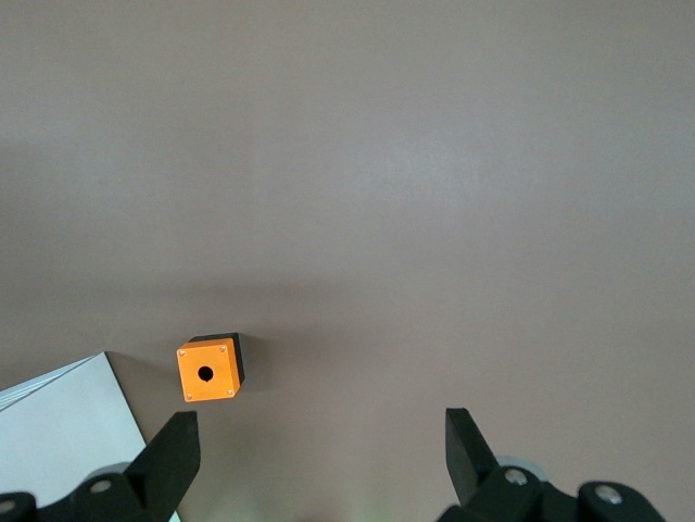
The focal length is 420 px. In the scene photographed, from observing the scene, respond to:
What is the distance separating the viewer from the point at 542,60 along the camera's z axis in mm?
591

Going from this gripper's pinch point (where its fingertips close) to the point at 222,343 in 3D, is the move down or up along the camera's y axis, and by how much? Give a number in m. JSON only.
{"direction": "down", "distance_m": 0.054}

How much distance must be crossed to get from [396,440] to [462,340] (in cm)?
19.1

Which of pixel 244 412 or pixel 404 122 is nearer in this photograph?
pixel 404 122

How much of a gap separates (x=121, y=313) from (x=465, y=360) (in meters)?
0.54

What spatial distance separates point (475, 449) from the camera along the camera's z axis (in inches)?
4.69

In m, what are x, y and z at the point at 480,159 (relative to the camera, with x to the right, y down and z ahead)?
(0.189, -0.150, 0.609)

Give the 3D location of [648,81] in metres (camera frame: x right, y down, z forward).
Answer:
(0.426, -0.259, 0.593)

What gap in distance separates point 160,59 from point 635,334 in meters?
0.82

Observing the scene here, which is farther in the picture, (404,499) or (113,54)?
(404,499)

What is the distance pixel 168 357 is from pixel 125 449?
0.468ft

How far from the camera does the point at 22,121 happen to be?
0.61 m

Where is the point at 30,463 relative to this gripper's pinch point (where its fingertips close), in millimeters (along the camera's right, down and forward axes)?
(-338, 160, 292)

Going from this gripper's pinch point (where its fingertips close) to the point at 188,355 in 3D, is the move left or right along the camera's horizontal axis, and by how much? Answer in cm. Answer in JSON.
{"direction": "left", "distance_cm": 21.4}

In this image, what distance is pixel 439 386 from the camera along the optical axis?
0.65 metres

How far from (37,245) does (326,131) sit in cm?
46.9

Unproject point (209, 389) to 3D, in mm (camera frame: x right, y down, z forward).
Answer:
(-198, 179, 589)

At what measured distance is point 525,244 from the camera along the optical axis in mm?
623

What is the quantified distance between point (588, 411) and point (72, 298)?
821 mm

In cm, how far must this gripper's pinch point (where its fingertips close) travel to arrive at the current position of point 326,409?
52.4

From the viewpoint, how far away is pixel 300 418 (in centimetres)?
66.1

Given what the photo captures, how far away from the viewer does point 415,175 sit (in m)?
0.61

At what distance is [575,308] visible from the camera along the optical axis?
635 millimetres

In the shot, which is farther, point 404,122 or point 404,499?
point 404,499

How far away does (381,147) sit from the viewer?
1.995ft
